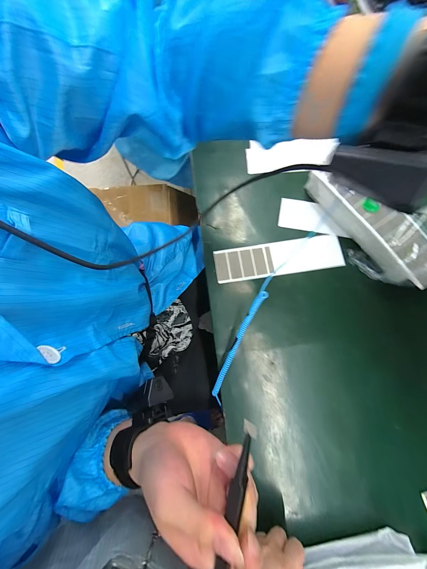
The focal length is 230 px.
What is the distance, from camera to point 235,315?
382 mm

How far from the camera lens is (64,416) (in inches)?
8.13

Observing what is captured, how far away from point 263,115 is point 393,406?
16.60 inches

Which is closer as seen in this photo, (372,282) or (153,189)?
(372,282)

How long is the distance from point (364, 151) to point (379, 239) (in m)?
0.23

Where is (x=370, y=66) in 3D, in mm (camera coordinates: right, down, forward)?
(94, -130, 136)

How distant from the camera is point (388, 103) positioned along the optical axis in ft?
0.47

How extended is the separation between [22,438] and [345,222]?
0.48 metres

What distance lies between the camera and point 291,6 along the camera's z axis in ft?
0.47

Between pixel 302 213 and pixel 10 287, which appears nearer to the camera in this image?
pixel 10 287

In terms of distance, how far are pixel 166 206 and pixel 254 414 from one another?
876 mm

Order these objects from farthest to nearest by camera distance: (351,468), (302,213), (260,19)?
(302,213)
(351,468)
(260,19)

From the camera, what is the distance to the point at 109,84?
0.18 metres

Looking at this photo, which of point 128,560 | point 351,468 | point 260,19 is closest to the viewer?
point 260,19

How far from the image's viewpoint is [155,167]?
0.80m

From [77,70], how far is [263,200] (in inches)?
12.63

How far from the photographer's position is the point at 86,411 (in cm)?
22.8

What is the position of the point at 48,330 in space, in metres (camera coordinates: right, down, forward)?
(-0.146, 0.041, 0.202)

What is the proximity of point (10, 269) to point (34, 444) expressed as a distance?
0.14 metres

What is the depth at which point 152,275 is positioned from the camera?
442 millimetres

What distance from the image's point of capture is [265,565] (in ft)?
0.76

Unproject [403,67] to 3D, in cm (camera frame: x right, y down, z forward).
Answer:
(10.6, -12.1, 12.7)
